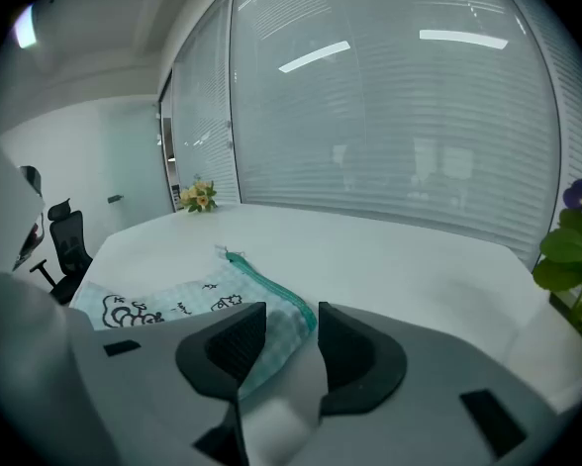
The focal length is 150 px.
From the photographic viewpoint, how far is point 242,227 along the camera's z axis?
378 millimetres

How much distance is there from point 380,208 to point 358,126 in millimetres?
219

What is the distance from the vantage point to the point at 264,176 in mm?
561

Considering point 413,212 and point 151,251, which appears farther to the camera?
point 413,212

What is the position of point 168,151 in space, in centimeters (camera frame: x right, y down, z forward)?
(-176.2, -116.5, 162.8)

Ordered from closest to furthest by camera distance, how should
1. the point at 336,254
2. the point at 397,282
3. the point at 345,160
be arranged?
the point at 397,282 → the point at 336,254 → the point at 345,160

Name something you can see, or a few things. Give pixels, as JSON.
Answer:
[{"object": "pouch", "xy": [158, 298]}]

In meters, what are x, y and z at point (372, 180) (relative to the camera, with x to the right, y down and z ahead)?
(0.210, -0.134, 0.344)

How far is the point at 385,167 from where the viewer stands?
0.313 meters

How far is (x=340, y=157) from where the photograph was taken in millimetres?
371

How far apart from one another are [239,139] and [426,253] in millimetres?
732

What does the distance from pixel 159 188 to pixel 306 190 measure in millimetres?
2320

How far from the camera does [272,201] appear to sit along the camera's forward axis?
0.582 meters

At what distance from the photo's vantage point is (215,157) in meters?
0.719

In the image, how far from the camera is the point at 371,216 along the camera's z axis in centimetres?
38.0

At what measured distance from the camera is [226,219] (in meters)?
0.458

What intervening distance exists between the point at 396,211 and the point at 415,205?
0.161ft

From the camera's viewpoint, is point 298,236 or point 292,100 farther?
point 292,100
